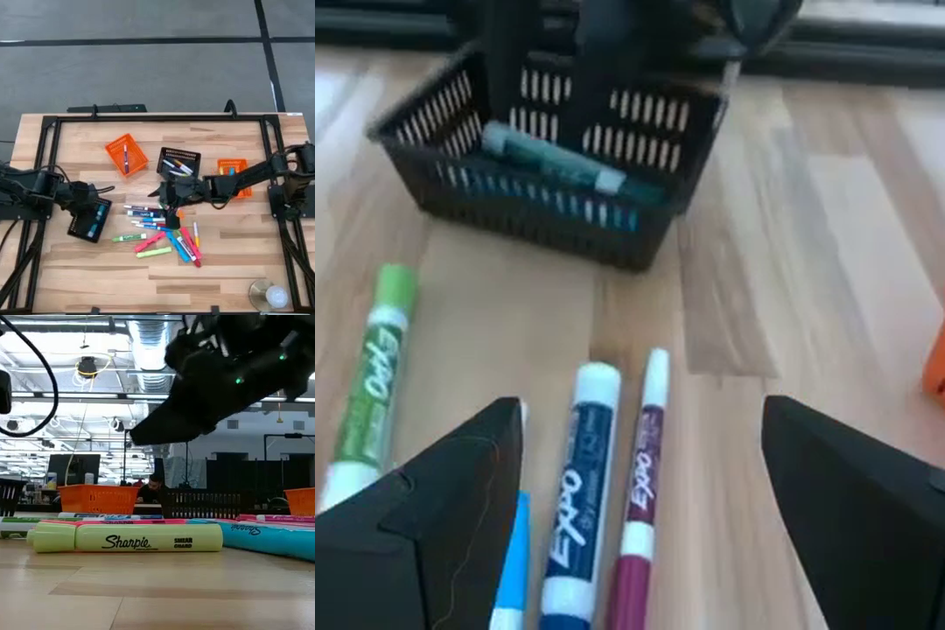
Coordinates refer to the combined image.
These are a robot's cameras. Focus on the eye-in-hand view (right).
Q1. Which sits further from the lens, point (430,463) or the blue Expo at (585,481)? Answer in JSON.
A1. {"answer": "blue Expo at (585,481)"}

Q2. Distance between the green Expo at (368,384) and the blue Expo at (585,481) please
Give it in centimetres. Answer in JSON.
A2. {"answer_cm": 9.0}

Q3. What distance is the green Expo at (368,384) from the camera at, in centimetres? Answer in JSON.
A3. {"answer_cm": 20.9}

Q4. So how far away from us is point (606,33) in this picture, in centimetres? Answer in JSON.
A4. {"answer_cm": 25.8}

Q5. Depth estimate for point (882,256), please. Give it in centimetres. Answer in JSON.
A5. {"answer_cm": 31.7}

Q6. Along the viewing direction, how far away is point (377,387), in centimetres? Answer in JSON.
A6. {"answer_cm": 20.9}

